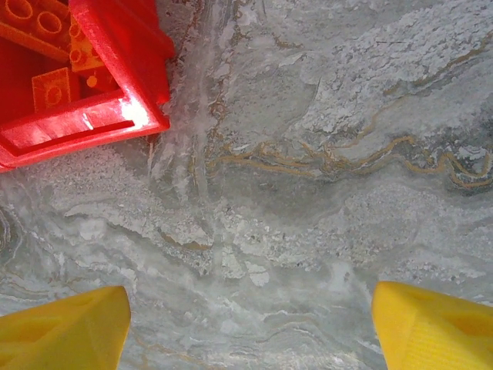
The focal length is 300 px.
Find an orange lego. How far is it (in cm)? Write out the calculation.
Pixel: (55, 88)
Edges: (33, 94), (79, 82)
Apparent size = √((79 − 33)² + (94 − 82)²) = 48 px
True size ≈ 3.1 cm
Distance = focal length × true size / apparent size = 300 × 3.1 / 48 = 19.4 cm
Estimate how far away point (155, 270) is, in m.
0.198
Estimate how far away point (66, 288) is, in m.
0.221
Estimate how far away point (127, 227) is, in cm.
20.6
